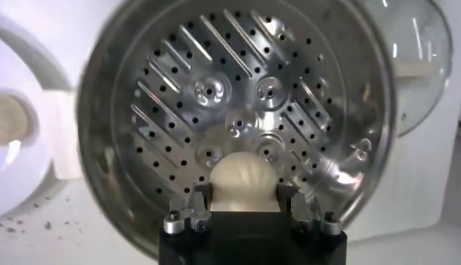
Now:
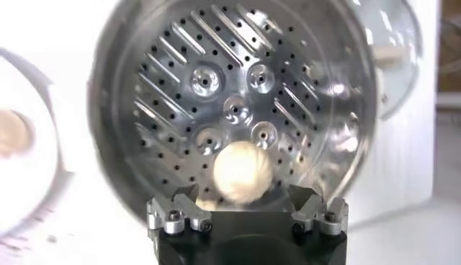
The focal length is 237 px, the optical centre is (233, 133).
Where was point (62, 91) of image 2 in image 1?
[48, 47]
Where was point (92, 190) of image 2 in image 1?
[60, 164]
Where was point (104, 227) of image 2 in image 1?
[65, 206]
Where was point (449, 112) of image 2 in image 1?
out of view
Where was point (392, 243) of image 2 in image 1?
out of view
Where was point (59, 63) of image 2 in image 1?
[50, 15]
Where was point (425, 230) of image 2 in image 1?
out of view
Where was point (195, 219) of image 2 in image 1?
moved
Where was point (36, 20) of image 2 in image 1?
out of view
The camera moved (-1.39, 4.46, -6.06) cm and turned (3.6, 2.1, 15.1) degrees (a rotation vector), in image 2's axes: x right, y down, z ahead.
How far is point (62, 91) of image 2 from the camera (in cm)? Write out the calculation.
In image 1: (48, 47)
Lens distortion: small
Corrected for the turn = (48, 47) rotated by (-3.6, -2.1, -15.1) degrees = (22, 114)
Shift in x = 22 - 62 = -40 px
Pixels from centre = 22 - 233 = -211 px
Depth = (focal length · move right - pixels from centre · move ahead) / shift = (237 · (-1.39) - (-211) · (-6.06)) / (-40) = (-329.43 - 1278.66) / (-40) = -1608.09 / (-40) = 40.2 cm
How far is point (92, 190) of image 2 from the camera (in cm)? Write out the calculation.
In image 1: (60, 164)
Lens distortion: small
Corrected for the turn = (60, 164) rotated by (-3.6, -2.1, -15.1) degrees = (60, 228)
Shift in y = 228 - 190 = 38 px
Pixels from centre = 228 - 133 = 95 px
Depth = (focal length · move down - pixels from centre · move ahead) / shift = (237 · 4.46 - 95 · (-6.06)) / 38 = (1057.02 - (-575.7)) / 38 = 1632.72 / 38 = 43.0 cm
